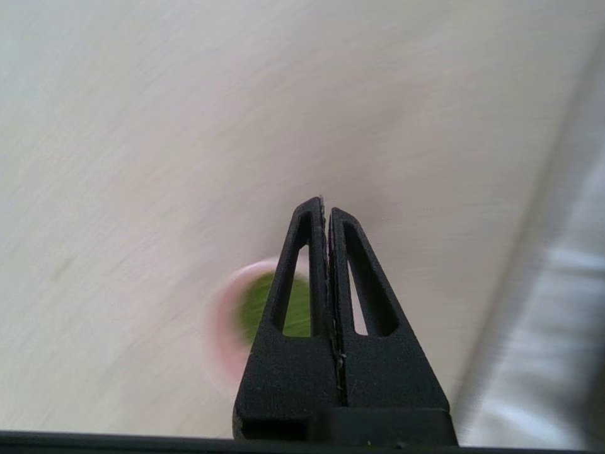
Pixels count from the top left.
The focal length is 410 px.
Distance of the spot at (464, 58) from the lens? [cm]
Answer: ~36.9 centimeters.
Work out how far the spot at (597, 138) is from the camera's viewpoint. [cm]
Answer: ~36.3 centimeters.
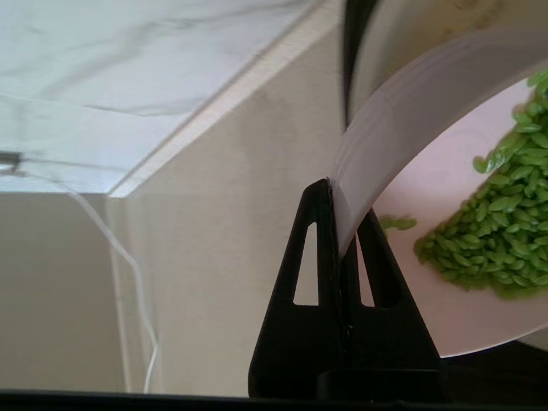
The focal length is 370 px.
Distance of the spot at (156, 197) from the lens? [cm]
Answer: ~83.1 centimeters.
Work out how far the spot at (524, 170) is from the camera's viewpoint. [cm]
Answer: ~14.4 centimeters.
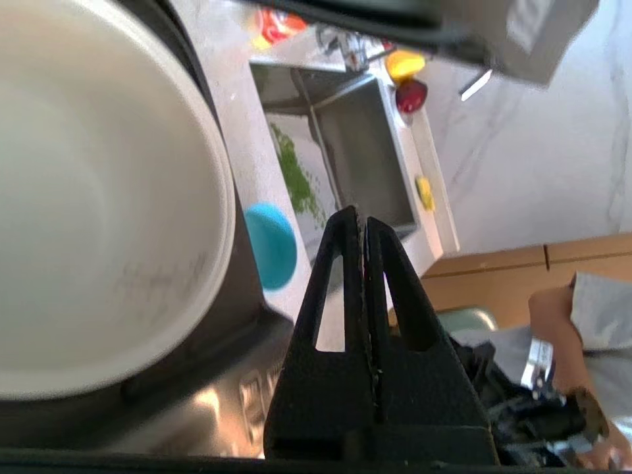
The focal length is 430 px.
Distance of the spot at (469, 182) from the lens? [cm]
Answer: ~108.8 centimeters.
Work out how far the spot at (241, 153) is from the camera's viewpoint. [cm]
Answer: ~59.9 centimeters.
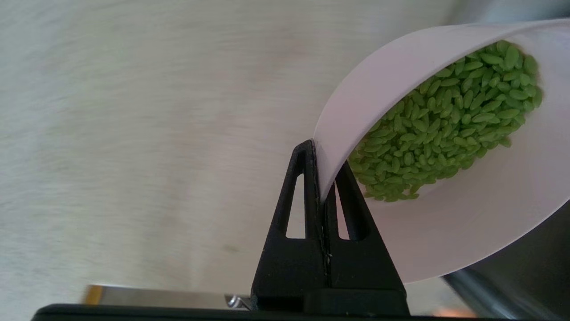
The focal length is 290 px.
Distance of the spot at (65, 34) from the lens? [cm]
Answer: ~18.6 centimeters.
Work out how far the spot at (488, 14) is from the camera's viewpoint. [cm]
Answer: ~29.7 centimeters.
